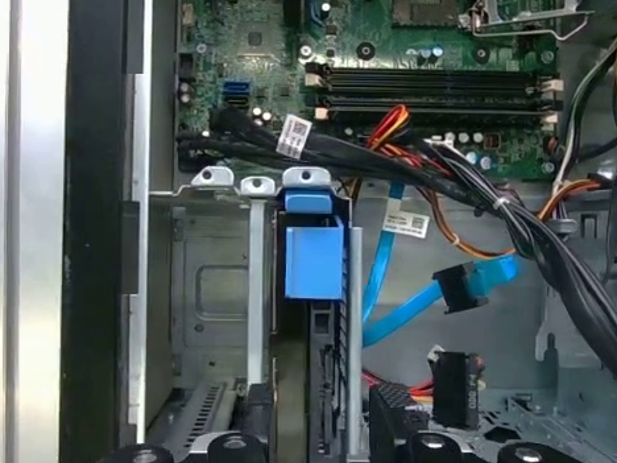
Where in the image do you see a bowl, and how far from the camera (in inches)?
No bowl in view, so I can't say.
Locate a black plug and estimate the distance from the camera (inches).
column 462, row 286, 6.5 inches
